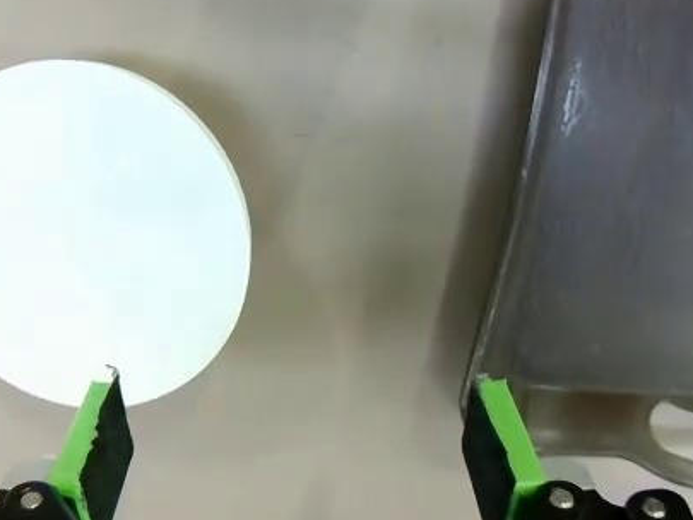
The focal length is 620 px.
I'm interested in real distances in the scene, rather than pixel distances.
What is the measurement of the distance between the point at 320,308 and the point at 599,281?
0.371 ft

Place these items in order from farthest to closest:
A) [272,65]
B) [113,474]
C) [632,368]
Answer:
[632,368] > [272,65] > [113,474]

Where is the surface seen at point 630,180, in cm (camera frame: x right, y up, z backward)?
(11.1, 2.9, -22.5)

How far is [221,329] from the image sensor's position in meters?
0.185

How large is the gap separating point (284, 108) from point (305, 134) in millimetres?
12

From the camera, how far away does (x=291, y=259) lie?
23.2 cm

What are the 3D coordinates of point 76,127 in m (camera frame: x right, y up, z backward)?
(-0.076, 0.037, -0.161)

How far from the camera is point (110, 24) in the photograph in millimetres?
198

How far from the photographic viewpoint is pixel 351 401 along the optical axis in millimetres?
256

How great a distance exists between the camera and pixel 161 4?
197 millimetres

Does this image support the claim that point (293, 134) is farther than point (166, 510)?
No

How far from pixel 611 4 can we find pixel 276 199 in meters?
0.145

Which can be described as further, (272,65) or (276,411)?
(276,411)

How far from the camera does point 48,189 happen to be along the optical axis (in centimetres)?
16.7

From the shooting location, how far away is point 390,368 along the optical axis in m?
0.251

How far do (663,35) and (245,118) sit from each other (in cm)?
16.1

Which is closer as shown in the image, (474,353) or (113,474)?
(113,474)

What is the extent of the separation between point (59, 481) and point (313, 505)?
7.83 inches

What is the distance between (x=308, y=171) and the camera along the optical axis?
221 millimetres

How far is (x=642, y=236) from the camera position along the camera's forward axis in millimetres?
233

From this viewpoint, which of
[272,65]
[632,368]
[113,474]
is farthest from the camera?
[632,368]

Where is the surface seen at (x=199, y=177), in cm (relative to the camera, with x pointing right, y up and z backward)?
(-4.1, 2.3, -16.9)
